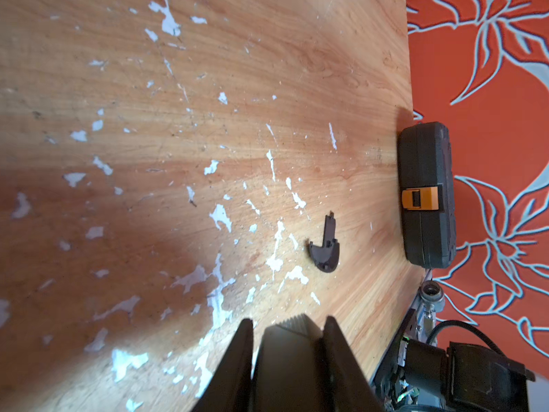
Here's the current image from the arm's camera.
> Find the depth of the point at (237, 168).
15.9 cm
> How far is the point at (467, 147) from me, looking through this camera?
52.0 cm
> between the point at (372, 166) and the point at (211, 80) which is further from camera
The point at (372, 166)
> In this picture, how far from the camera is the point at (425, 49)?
54.2 cm
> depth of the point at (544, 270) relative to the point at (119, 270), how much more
35.8 cm
